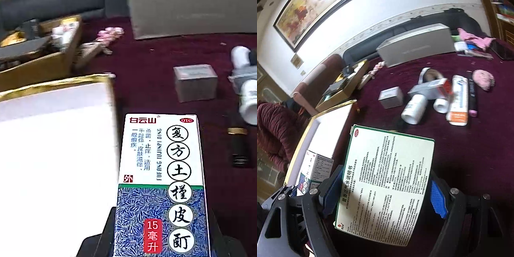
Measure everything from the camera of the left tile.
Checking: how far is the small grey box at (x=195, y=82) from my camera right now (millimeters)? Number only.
309

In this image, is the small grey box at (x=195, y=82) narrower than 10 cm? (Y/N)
Y

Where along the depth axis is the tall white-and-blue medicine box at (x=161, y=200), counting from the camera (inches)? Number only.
4.0

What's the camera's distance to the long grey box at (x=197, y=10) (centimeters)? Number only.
47.2

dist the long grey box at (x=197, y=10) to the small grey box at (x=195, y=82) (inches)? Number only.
10.4

